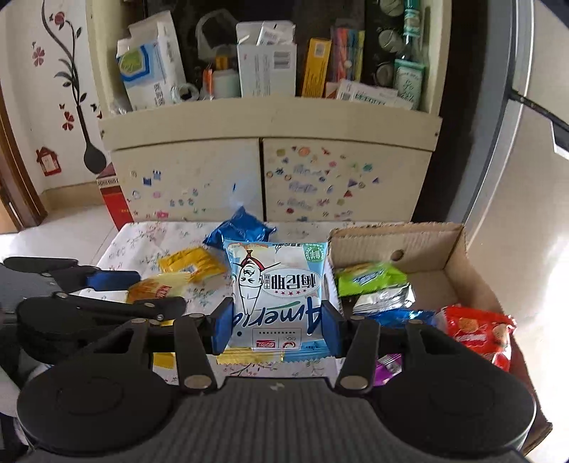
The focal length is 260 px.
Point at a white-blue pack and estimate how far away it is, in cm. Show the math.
Position in the image: (277, 289)
Opposite edges: (234, 301), (321, 299)
Apparent size = √((321 − 234)² + (301 − 299)²) = 87 px
Physical size ≈ 4.5 cm
Depth = focal length × physical size ÷ apparent size = 260 × 4.5 ÷ 87 = 13.4 cm
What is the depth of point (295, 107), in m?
0.32
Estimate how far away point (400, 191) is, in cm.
39.8
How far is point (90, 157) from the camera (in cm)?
87.9
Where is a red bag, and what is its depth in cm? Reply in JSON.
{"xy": [477, 331], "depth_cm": 18.6}
